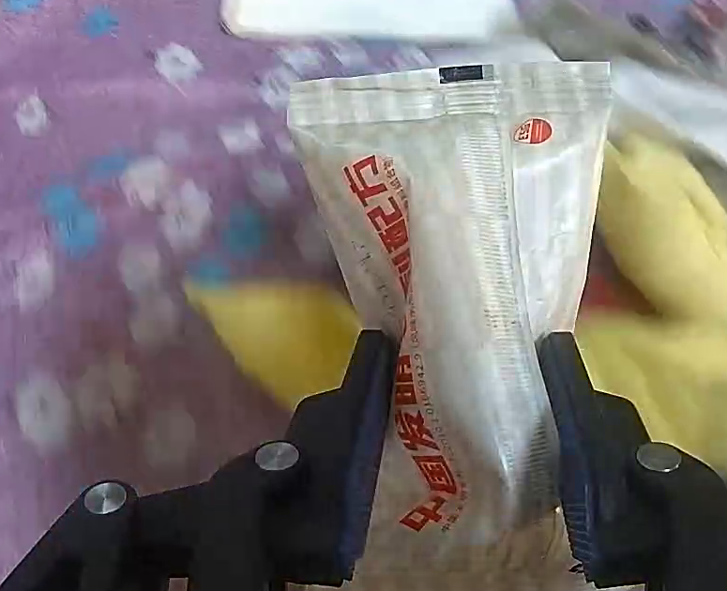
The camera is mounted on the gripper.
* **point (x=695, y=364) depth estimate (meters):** 0.179
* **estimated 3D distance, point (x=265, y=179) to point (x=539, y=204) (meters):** 0.161
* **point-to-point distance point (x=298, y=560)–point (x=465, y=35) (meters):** 0.306
